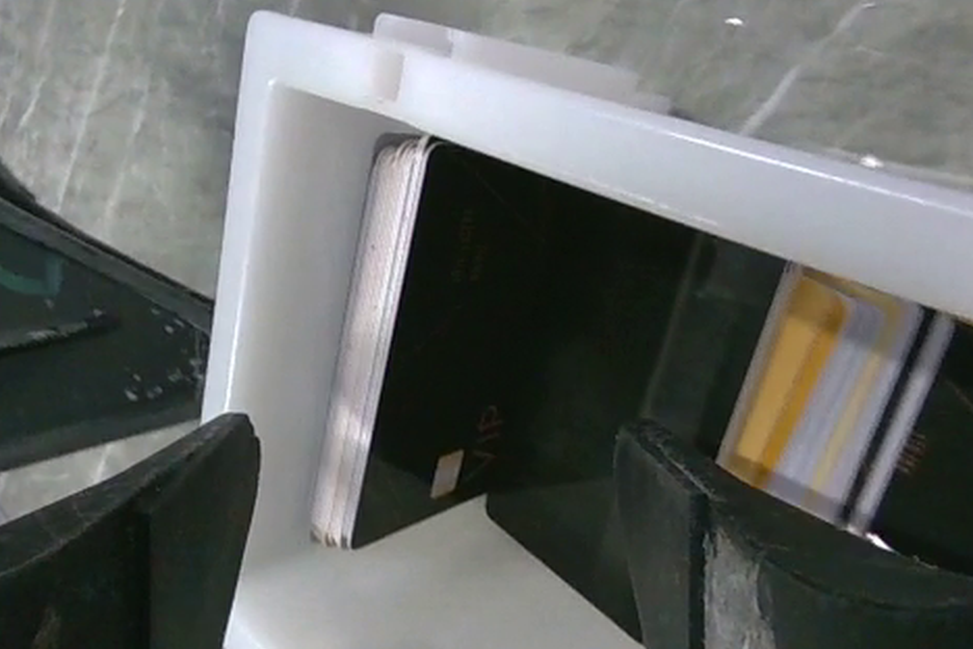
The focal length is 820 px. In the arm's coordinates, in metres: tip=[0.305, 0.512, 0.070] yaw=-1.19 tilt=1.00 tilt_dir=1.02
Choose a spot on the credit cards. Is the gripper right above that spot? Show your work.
Credit cards: at (433, 329)
Where the gripper would land: (574, 393)
Error right in the picture ≈ -0.012 m
Error up in the picture ≈ 0.016 m
Picture right, in the arm's axes = (cos(yaw), sin(yaw)) = (cos(-1.19), sin(-1.19)) = (0.372, -0.928)
Picture up, in the arm's axes = (-sin(yaw), cos(yaw)) = (0.928, 0.372)
Move = error right × picture right + error up × picture up = -0.012 × (0.372, -0.928) + 0.016 × (0.928, 0.372) = (0.010, 0.017) m
Target = tip + move = (0.305, 0.512) + (0.010, 0.017) = (0.315, 0.529) m
Distance to move = √(0.010² + 0.017²) = 0.01972 m
Lined up (within 0.02 m)? 0.01972 < 0.02, so yes
